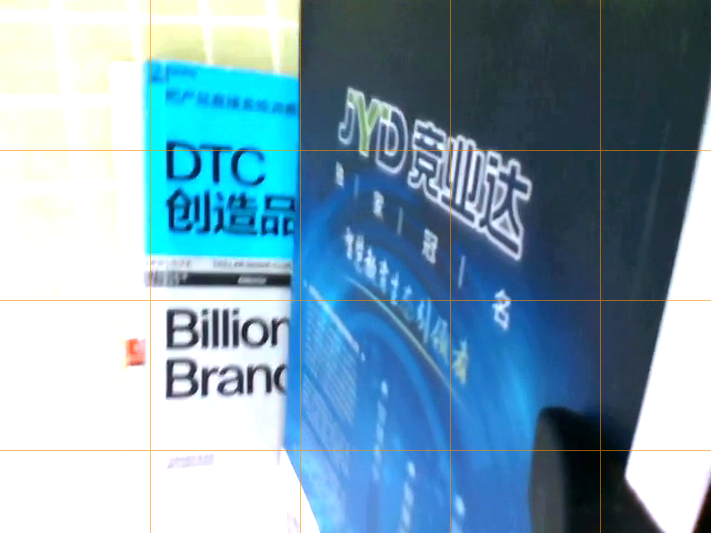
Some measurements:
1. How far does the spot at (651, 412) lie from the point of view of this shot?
9.4 centimeters
